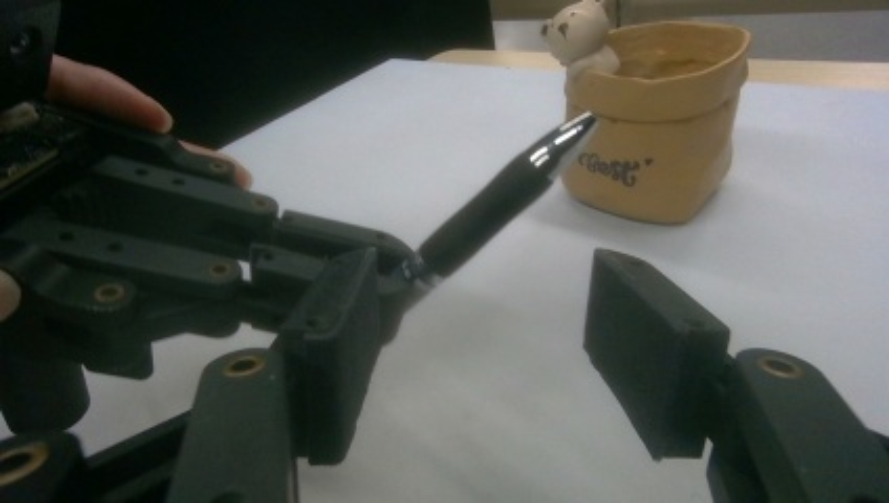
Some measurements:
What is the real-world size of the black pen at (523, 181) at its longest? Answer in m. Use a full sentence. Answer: From one end to the other, the black pen at (523, 181) is roughly 0.059 metres.
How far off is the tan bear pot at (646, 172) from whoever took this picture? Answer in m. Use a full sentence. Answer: In camera coordinates, the tan bear pot at (646, 172) has a depth of 0.211 metres.
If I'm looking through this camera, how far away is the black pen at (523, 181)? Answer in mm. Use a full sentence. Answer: From the lens, the black pen at (523, 181) is about 106 millimetres away.
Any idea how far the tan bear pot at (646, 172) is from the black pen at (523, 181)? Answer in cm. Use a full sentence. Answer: Going straight from the tan bear pot at (646, 172) to the black pen at (523, 181) covers 13.2 centimetres.
